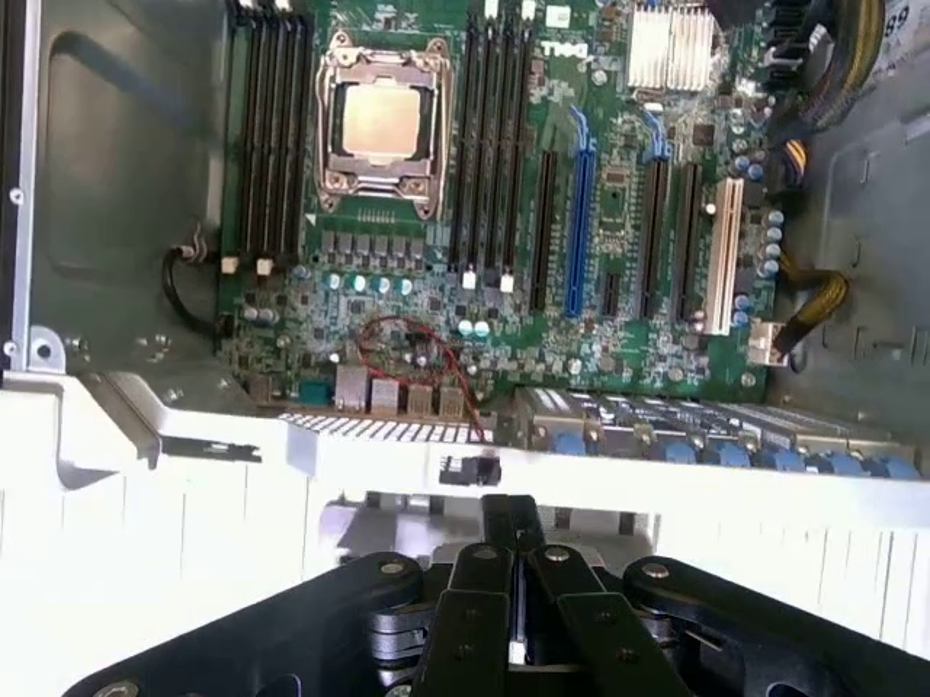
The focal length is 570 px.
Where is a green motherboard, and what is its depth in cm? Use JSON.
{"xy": [504, 174], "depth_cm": 32.6}
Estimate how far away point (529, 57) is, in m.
0.32
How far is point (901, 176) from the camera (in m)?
0.24
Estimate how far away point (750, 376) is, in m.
0.33
